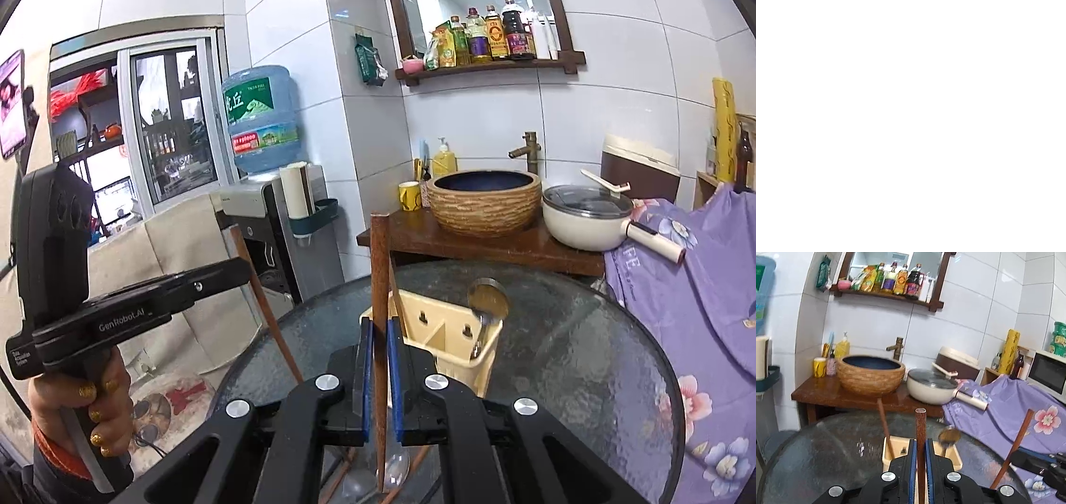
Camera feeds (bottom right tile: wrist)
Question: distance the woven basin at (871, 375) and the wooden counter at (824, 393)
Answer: 26.3 cm

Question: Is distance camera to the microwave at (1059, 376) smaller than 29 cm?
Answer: no

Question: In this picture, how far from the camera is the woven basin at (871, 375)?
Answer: 77.7 cm

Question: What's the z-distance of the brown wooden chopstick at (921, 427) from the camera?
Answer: 11.4 cm

